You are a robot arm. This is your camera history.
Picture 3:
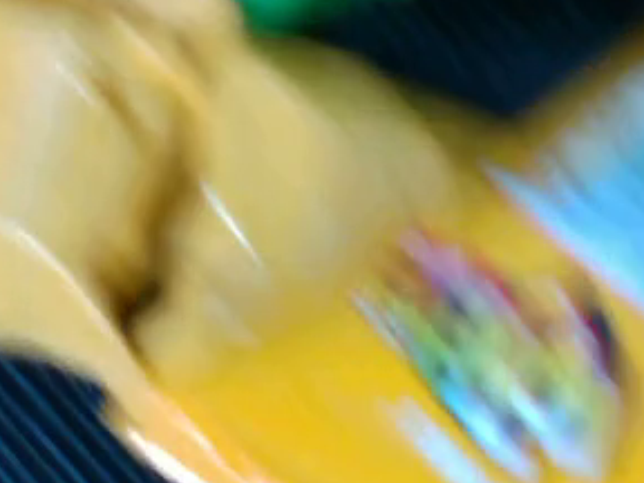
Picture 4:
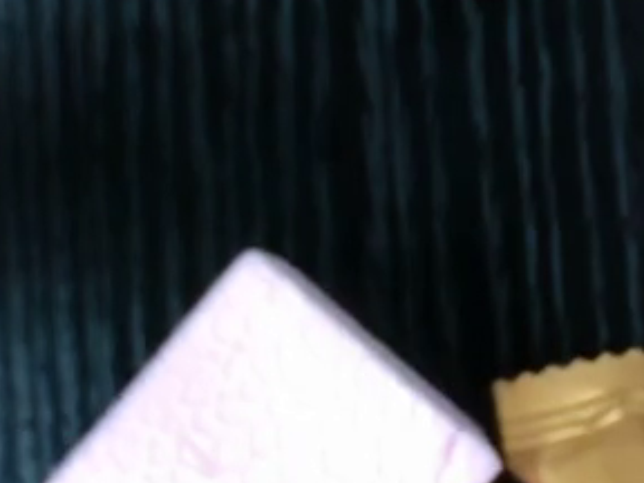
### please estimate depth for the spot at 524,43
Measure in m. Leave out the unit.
0.186

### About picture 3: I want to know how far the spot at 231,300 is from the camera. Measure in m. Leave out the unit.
0.254

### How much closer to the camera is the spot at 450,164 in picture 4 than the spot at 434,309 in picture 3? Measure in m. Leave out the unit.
0.030

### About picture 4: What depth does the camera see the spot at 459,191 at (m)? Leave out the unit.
0.186

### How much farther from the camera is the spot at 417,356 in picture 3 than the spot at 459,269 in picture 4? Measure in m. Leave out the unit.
0.031

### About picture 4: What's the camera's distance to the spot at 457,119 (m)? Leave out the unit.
0.186

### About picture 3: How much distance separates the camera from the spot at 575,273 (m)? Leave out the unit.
0.201

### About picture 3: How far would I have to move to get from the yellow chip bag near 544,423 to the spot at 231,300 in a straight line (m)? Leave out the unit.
0.075

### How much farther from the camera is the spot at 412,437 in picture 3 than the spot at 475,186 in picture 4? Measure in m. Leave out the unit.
0.030

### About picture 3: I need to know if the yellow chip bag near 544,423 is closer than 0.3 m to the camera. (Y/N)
Y

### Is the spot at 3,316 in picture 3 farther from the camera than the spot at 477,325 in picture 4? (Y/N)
Y

